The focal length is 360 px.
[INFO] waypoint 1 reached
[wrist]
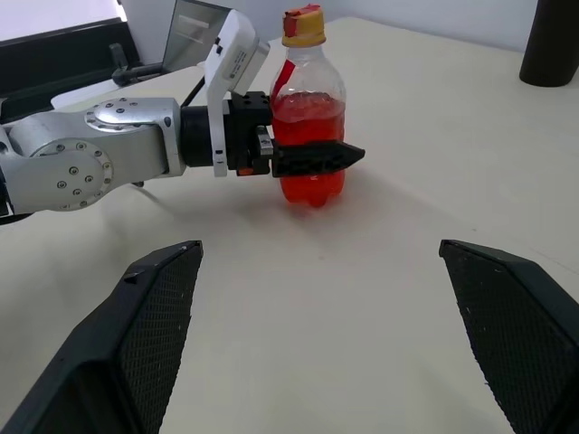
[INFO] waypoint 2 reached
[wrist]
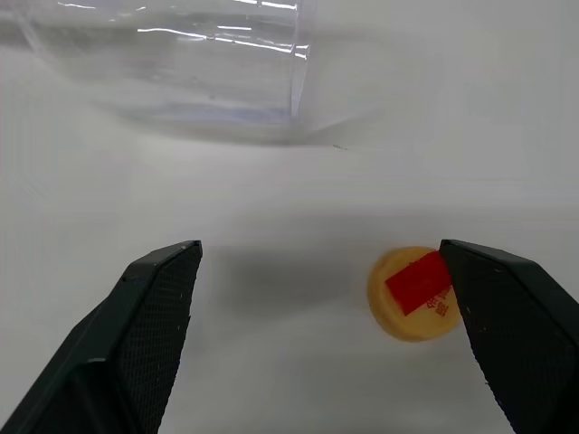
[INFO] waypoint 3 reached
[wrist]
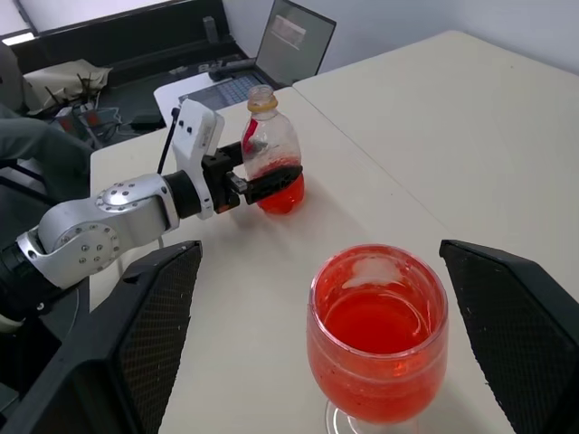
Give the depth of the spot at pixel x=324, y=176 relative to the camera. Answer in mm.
Around 493 millimetres.
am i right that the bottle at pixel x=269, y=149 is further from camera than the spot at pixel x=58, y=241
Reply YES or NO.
YES
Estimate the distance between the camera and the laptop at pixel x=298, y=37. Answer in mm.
The camera is 906 millimetres from the laptop at pixel x=298, y=37.
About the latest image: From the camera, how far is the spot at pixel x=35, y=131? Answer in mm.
Depth: 1290 millimetres.
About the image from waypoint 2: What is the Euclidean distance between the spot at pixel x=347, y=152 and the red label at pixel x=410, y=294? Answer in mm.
About 60 millimetres, straight-line.
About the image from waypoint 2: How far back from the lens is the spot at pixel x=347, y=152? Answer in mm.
About 141 millimetres from the camera.
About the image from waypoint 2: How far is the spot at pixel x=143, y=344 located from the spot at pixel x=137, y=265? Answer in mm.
Close to 18 millimetres.
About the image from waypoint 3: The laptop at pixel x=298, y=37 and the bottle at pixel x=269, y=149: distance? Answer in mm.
649 millimetres
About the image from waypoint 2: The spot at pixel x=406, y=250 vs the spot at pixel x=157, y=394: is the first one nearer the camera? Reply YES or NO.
NO
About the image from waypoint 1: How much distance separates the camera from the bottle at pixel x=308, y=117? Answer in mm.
Around 269 millimetres.
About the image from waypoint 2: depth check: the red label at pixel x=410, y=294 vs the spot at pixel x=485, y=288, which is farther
The red label at pixel x=410, y=294 is the farther one.
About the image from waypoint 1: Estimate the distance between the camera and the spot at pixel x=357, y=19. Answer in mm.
About 806 millimetres from the camera.
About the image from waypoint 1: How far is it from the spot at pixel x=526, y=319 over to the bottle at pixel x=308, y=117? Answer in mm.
I get 223 millimetres.
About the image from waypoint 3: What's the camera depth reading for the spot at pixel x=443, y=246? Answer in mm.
Around 105 millimetres.
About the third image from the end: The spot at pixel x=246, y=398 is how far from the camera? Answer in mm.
It's roughly 210 millimetres from the lens.
